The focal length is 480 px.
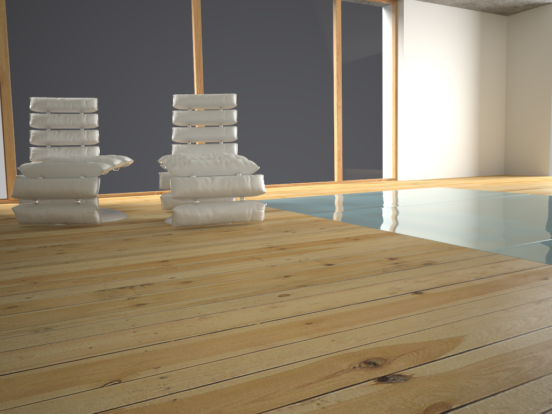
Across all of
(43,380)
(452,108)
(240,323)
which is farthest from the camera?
(452,108)

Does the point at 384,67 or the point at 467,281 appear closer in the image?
the point at 467,281

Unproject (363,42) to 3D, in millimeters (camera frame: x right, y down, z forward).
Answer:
(1159, -1982, 6323)

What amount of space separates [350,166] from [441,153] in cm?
153

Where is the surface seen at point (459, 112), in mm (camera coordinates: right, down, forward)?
(2701, -1181, 7032)

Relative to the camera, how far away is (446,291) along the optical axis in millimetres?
1462

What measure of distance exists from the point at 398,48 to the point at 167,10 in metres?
3.18

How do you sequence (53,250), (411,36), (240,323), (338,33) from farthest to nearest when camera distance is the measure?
(411,36)
(338,33)
(53,250)
(240,323)

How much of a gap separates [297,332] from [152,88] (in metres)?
4.39

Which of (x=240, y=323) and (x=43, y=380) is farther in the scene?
(x=240, y=323)

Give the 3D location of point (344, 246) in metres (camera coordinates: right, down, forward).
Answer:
(0.31, 0.25, 2.18)

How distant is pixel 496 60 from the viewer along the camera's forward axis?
733 cm

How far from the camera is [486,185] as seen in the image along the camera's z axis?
18.0ft

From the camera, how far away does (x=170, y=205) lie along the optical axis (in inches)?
140

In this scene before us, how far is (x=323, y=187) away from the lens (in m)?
5.64

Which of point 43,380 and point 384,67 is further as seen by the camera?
point 384,67

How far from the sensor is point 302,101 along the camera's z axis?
5.95m

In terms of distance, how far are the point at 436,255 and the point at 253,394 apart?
131 centimetres

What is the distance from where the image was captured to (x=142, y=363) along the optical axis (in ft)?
3.30

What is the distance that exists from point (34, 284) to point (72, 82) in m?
3.57

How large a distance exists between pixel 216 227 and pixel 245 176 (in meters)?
0.35

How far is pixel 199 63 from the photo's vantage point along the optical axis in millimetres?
5276

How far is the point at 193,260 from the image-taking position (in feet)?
6.45
